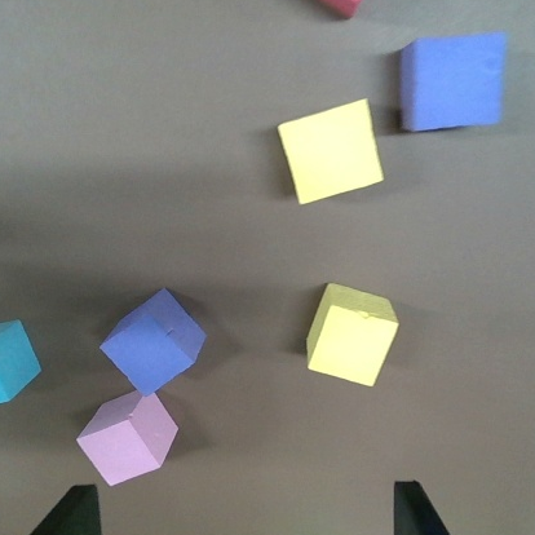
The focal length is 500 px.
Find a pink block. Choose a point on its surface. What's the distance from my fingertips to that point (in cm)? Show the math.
Where the fingertips would meet: pixel (248, 490), depth ≈ 16.4 cm
Pink block: pixel (127, 438), depth ≈ 46.0 cm
Ahead = object depth - fingertip depth = 46.0 - 16.4 = 29.6 cm
Right of the fingertips ≈ -13.1 cm
Down from the fingertips ≈ 6.1 cm
Total distance = √(ahead² + right² + down²) = √(29.6² + (-13.1)² + 6.1²) = 32.9 cm
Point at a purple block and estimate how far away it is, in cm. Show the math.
Location: (155, 341)
Edge pixels: (122, 371), (188, 315)
Size in pixels = √((188 - 122)² + (371 - 315)²) = 87 px
Real size ≈ 7.7 cm
Distance = focal length × real size / size in pixels = 500 × 7.7 / 87 = 44.3 cm
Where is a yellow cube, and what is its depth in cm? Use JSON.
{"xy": [353, 328], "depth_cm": 41.1}
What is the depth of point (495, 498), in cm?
53.8
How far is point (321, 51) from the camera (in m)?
0.391
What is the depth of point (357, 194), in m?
0.430
